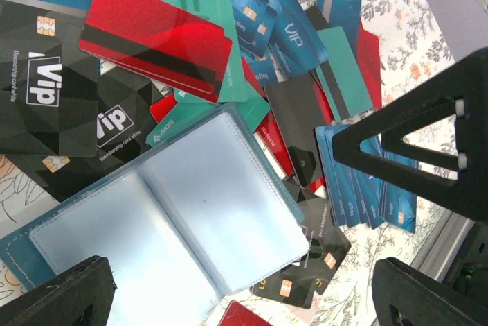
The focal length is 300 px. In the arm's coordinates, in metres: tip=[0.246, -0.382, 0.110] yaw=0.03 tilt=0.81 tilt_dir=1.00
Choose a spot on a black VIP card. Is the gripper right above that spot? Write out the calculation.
Black VIP card: pixel (39, 74)
Going straight down, the gripper lands at: (166, 255)
Error right in the image ≈ -0.072 m
Error up in the image ≈ 0.098 m
Image right, in the arm's axes = (cos(yaw), sin(yaw)) = (cos(0.03), sin(0.03)) = (1.000, 0.030)
Image up, in the arm's axes = (-sin(yaw), cos(yaw)) = (-0.030, 1.000)
Move = error right · image right + error up · image up = -0.072 · (1.000, 0.030) + 0.098 · (-0.030, 1.000) = (-0.075, 0.096) m
Goal = tip + move = (0.246, -0.382) + (-0.075, 0.096) = (0.171, -0.286) m
Distance to move = √((-0.075)² + 0.096²) = 0.122 m
Lined up (within 0.02 m)? 0.122 ≥ 0.02, so no
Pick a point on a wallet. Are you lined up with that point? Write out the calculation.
Wallet: pixel (188, 218)
Going straight down, the gripper lands at: (166, 255)
Error right in the image ≈ 0.011 m
Error up in the image ≈ 0.021 m
Image right, in the arm's axes = (cos(yaw), sin(yaw)) = (cos(0.03), sin(0.03)) = (1.000, 0.030)
Image up, in the arm's axes = (-sin(yaw), cos(yaw)) = (-0.030, 1.000)
Move = error right · image right + error up · image up = 0.011 · (1.000, 0.030) + 0.021 · (-0.030, 1.000) = (0.010, 0.021) m
Goal = tip + move = (0.246, -0.382) + (0.010, 0.021) = (0.256, -0.361) m
Distance to move = √(0.010² + 0.021²) = 0.023 m
Lined up (within 0.02 m)? 0.023 ≥ 0.02, so no
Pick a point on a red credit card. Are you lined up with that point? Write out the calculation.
Red credit card: pixel (145, 35)
Going straight down, the gripper lands at: (166, 255)
Error right in the image ≈ -0.018 m
Error up in the image ≈ 0.138 m
Image right, in the arm's axes = (cos(yaw), sin(yaw)) = (cos(0.03), sin(0.03)) = (1.000, 0.030)
Image up, in the arm's axes = (-sin(yaw), cos(yaw)) = (-0.030, 1.000)
Move = error right · image right + error up · image up = -0.018 · (1.000, 0.030) + 0.138 · (-0.030, 1.000) = (-0.022, 0.137) m
Goal = tip + move = (0.246, -0.382) + (-0.022, 0.137) = (0.224, -0.245) m
Distance to move = √((-0.022)² + 0.137²) = 0.139 m
Lined up (within 0.02 m)? 0.139 ≥ 0.02, so no
